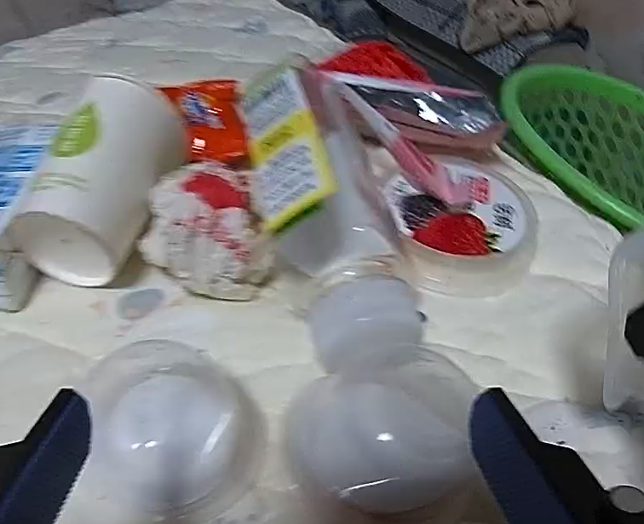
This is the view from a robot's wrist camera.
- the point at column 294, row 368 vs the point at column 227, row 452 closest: The point at column 227, row 452
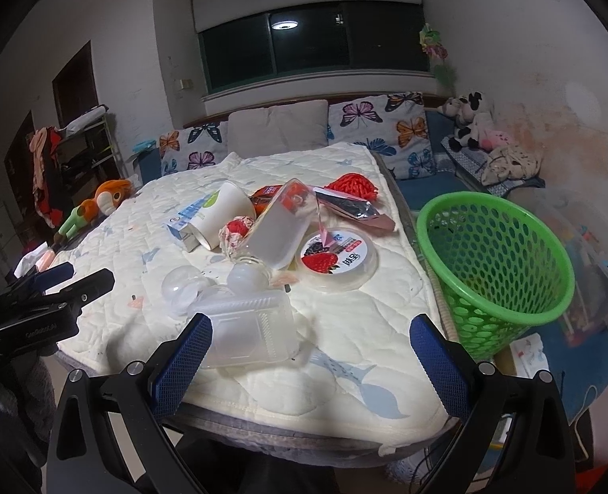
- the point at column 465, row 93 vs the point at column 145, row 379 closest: The point at column 145, row 379
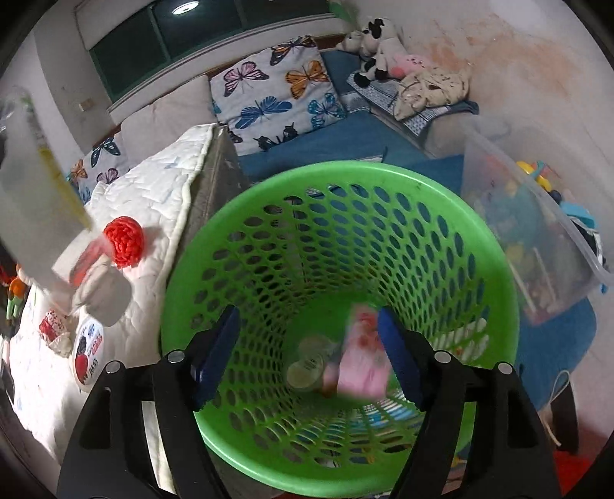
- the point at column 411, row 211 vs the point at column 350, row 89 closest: The point at column 411, row 211
